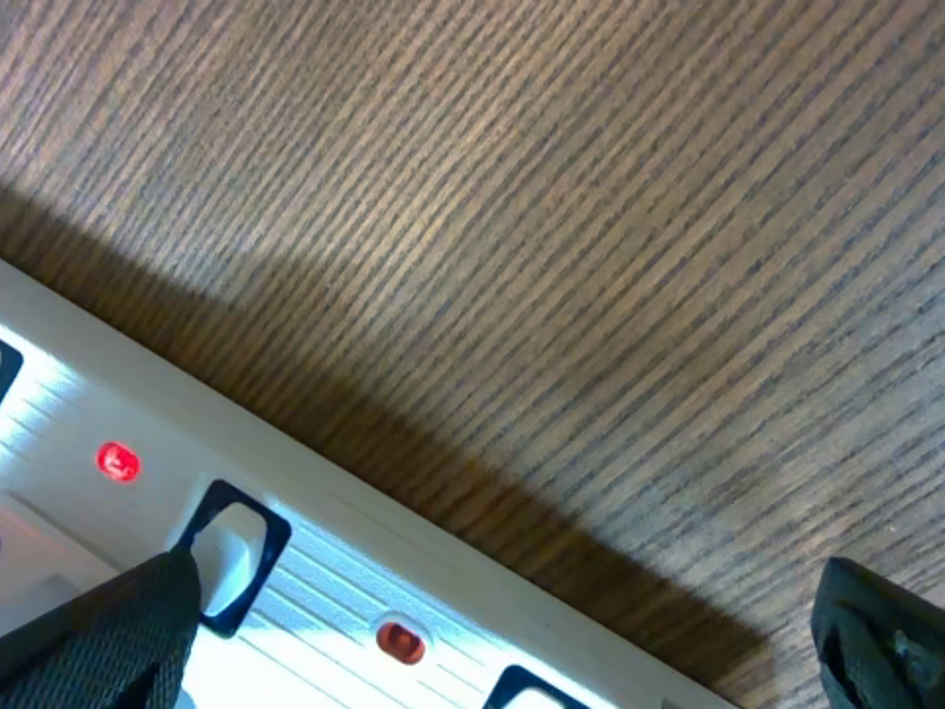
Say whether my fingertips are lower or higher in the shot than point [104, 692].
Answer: higher
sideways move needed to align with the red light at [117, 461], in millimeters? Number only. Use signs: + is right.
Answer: -62
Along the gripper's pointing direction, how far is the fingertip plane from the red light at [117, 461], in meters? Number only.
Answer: 0.012
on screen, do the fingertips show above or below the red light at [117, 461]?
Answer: below
